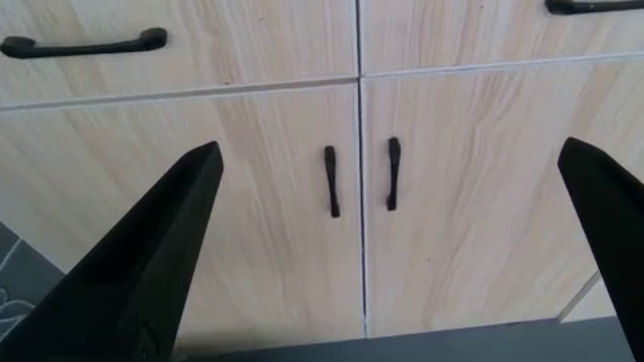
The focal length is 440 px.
Q: What's the range from the camera to the surface at column 251, row 99?
A: around 456 millimetres
Q: What's the 3D distance the surface at column 596, row 62 to the surface at column 282, row 170?
A: around 382 millimetres
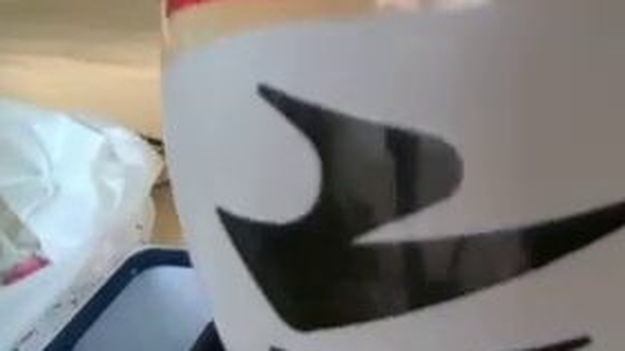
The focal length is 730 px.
Q: What's the range from the camera to the surface at column 204, row 52?
A: around 66 millimetres
Q: What's the 3D distance the surface at column 248, row 182 to the surface at column 449, row 329?
A: around 21 millimetres
